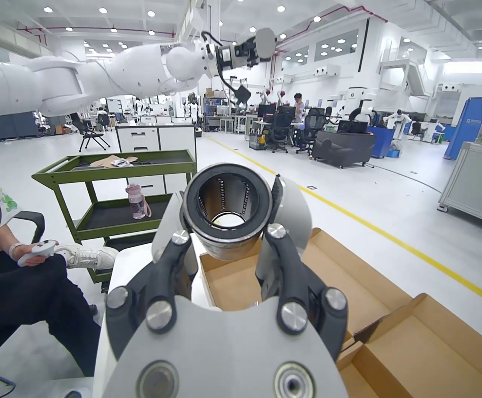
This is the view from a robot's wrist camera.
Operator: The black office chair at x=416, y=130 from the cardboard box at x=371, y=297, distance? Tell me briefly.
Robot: Around 670.9cm, point to point.
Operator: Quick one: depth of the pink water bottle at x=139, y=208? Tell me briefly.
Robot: The camera is 108.1cm from the pink water bottle at x=139, y=208.
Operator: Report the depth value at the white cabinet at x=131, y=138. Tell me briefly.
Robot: 164.6cm from the camera.
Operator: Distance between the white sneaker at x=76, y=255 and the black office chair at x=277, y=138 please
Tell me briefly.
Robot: ~428.6cm
